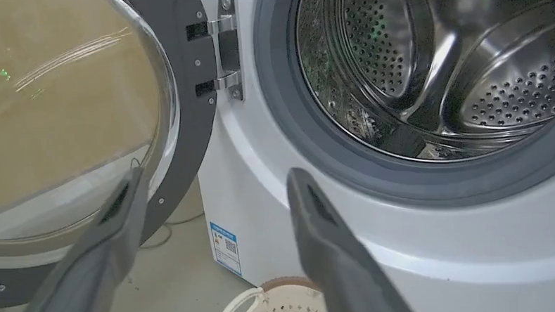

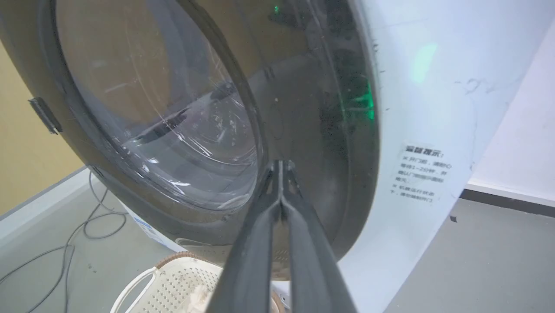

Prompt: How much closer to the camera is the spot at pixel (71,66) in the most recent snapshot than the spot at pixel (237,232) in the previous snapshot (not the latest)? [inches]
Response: 13.5

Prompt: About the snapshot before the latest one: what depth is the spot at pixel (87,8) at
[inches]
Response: 12.8

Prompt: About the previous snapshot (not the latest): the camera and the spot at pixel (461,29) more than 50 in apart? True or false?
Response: false

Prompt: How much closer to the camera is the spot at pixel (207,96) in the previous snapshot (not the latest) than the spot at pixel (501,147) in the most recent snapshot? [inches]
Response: 4.2

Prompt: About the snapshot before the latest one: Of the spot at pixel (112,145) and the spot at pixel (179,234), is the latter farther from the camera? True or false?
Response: true

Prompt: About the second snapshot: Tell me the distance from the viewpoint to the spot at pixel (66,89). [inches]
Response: 11.7

